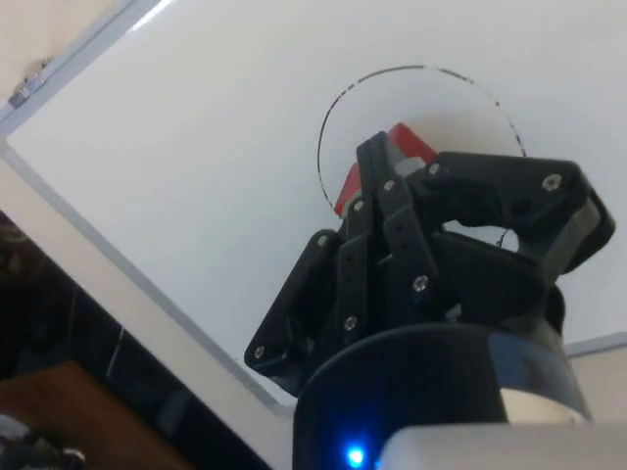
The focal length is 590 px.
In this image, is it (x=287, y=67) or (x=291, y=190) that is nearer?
(x=287, y=67)

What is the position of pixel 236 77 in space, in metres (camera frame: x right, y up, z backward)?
(-0.050, 0.106, -0.378)

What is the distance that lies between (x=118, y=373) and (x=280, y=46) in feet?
1.925

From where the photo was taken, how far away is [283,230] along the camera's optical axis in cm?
45.4

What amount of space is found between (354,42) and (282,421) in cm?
43.9

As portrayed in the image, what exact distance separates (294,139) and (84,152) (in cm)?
17.4

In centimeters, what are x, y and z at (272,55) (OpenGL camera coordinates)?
(-2.6, 11.5, -36.1)

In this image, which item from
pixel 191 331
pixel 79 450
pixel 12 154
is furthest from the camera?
pixel 79 450

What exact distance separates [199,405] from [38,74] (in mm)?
495

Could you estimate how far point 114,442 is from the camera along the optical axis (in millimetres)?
911

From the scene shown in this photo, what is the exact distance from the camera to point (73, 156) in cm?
46.5

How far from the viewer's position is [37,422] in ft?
3.075

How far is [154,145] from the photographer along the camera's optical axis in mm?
434

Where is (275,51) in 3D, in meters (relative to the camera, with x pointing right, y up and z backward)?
(-0.024, 0.117, -0.359)

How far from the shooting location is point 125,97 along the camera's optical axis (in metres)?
0.412

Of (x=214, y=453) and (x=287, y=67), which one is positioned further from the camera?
(x=214, y=453)

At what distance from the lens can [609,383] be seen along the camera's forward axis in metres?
0.473

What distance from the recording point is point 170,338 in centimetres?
60.3

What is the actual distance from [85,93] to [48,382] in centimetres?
55.8

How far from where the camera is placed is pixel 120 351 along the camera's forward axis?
76.2cm

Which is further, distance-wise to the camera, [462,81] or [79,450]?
[79,450]

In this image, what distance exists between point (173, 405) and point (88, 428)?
0.181m

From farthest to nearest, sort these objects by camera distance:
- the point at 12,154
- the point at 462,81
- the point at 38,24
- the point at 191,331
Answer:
the point at 191,331 → the point at 12,154 → the point at 38,24 → the point at 462,81
